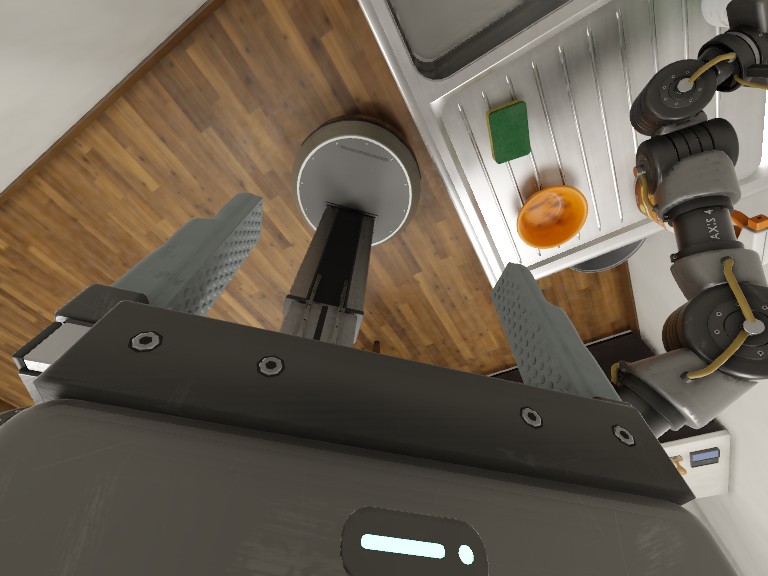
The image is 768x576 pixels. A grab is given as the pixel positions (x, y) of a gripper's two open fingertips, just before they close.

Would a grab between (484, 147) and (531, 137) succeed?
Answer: Yes

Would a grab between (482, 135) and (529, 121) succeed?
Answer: Yes

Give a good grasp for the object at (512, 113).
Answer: [[483, 139], [529, 122]]

